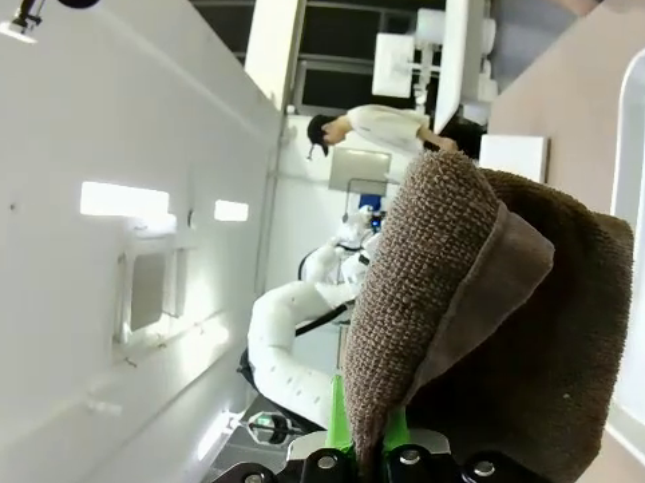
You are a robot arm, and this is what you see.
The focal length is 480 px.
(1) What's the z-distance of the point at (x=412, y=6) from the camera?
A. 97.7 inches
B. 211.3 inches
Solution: B
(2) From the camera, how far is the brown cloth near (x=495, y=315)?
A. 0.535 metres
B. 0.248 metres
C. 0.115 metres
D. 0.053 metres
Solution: C
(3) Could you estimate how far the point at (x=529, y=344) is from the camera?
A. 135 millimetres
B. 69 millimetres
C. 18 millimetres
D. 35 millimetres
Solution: A
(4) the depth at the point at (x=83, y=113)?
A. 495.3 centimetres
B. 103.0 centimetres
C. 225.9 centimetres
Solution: C
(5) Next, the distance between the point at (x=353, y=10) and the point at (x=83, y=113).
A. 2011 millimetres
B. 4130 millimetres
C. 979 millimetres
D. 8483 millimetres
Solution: B
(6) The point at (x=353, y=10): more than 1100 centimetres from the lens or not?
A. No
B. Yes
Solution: A
